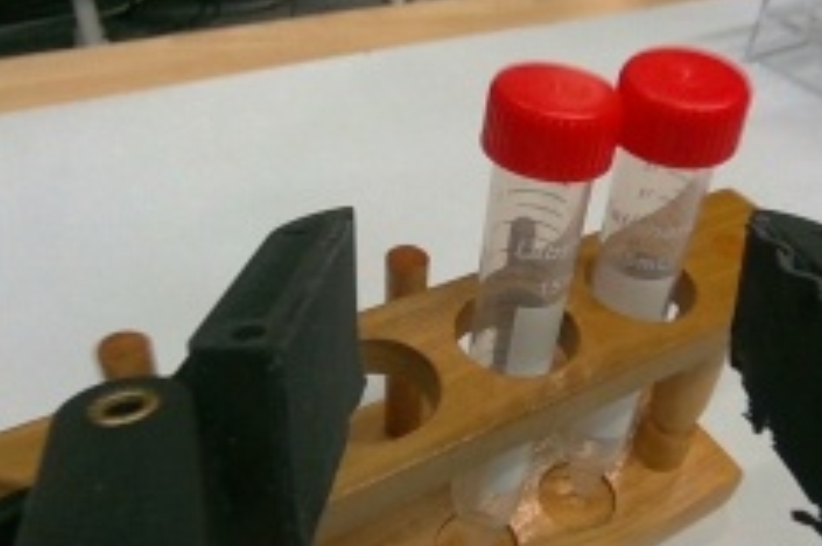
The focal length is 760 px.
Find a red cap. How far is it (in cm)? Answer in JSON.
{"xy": [547, 138], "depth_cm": 11.0}
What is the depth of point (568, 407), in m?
0.132
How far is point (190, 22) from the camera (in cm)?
180.0
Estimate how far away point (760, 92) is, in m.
0.417
